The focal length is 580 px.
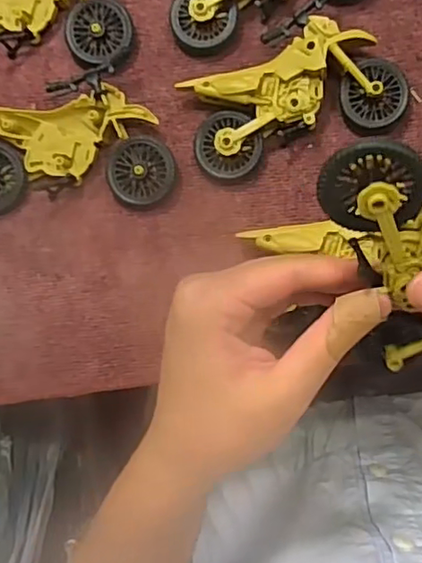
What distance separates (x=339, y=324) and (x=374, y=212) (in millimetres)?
49

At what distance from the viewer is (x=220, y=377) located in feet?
0.720

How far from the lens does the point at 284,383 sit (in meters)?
0.217

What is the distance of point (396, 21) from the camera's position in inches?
12.40

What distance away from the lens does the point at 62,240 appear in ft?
1.112

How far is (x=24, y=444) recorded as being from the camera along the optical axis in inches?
18.27

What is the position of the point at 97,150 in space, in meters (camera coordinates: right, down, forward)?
(-0.060, -0.071, 0.335)

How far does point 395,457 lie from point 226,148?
0.213 m

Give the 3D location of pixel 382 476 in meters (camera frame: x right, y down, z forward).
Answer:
(0.103, 0.117, 0.333)

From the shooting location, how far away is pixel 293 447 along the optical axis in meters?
0.383

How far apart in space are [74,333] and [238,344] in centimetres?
13.7

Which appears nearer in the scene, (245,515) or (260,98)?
(260,98)

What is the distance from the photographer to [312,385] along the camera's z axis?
218mm

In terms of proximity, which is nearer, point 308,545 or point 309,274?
point 309,274

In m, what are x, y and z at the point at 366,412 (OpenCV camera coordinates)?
(0.110, 0.093, 0.395)

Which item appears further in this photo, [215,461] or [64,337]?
[64,337]

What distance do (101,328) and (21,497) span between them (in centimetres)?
19.5

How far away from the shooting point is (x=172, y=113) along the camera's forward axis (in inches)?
13.17

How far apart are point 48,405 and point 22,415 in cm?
2.9

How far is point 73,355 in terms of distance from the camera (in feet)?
1.082

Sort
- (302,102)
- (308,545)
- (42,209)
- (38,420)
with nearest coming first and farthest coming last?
1. (308,545)
2. (302,102)
3. (42,209)
4. (38,420)

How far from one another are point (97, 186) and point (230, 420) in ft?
0.558

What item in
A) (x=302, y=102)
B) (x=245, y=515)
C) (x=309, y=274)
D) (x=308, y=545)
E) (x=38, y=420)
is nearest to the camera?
(x=309, y=274)
